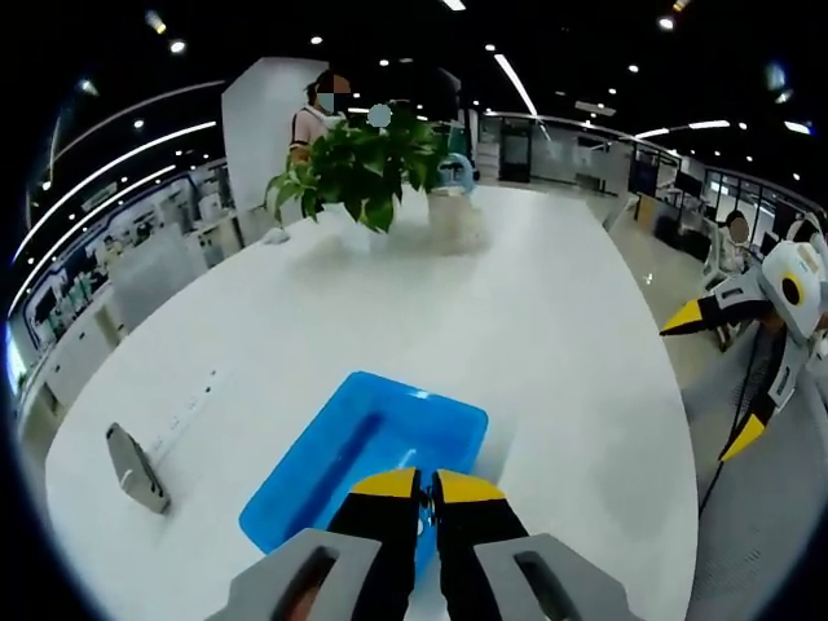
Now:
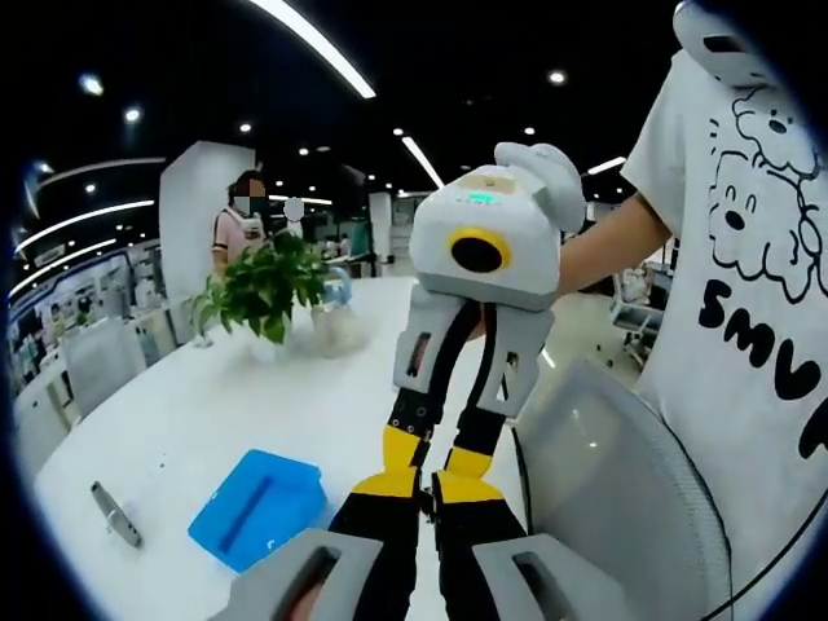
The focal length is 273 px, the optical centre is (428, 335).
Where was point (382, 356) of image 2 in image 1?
[513, 261]
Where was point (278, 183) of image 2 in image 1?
[357, 94]
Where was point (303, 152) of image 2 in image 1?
[383, 62]
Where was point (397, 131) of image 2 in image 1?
[489, 46]
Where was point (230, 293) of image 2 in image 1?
[321, 169]
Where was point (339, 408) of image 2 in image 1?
[473, 316]
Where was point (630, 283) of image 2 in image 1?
[729, 253]
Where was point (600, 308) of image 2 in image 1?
[691, 268]
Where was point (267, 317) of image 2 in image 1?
[368, 199]
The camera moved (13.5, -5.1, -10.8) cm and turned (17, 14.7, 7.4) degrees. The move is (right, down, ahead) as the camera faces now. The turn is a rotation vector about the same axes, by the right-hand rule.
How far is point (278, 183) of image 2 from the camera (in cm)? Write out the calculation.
Match in image 1: (357, 94)
Lens distortion: too large to triangulate
Estimated depth ≈ 366.9 cm
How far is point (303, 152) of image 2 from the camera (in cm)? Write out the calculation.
Match in image 1: (383, 62)
Lens distortion: too large to triangulate
Estimated depth ≈ 315.5 cm
